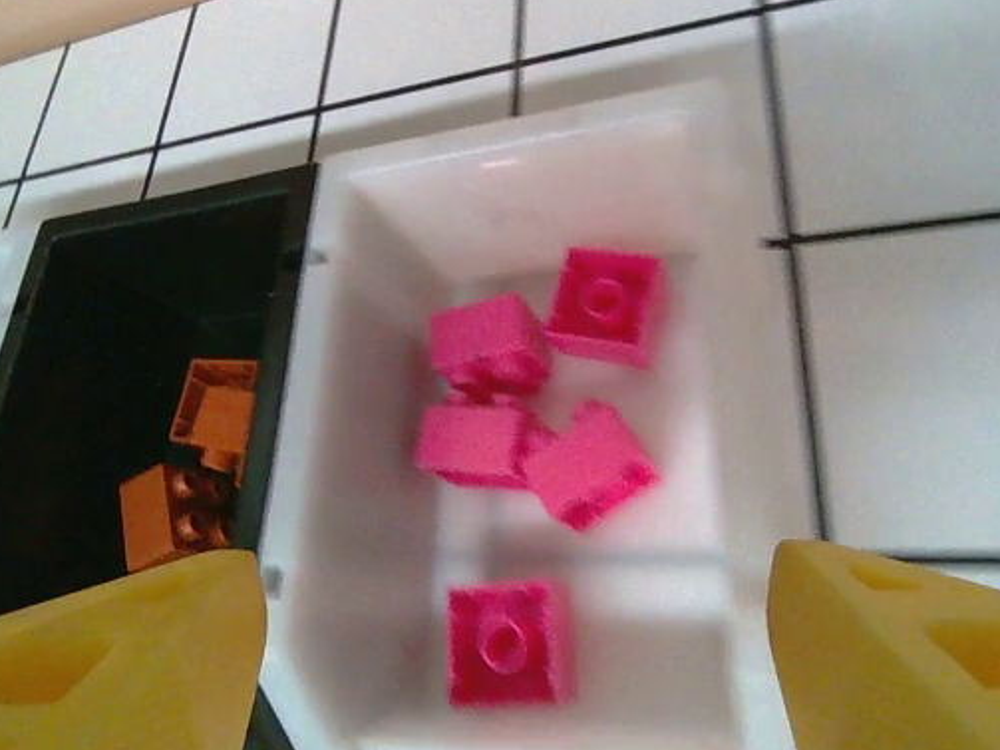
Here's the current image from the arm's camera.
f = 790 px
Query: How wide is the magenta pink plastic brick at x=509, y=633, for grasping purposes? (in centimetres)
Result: Probably around 3.4cm.
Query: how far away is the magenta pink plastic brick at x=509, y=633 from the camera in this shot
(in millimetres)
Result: Somewhere near 220mm.
